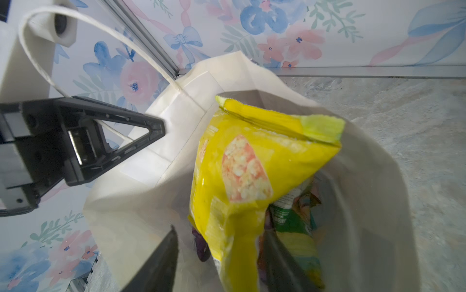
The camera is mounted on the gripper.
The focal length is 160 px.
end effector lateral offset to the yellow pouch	right: 2.5 centimeters
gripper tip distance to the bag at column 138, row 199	13.1 centimeters
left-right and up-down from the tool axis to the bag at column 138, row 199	left: 9.2 centimeters, down: 4.6 centimeters
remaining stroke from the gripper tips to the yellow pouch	2.1 centimeters
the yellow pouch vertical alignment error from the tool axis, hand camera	up: 4.4 centimeters
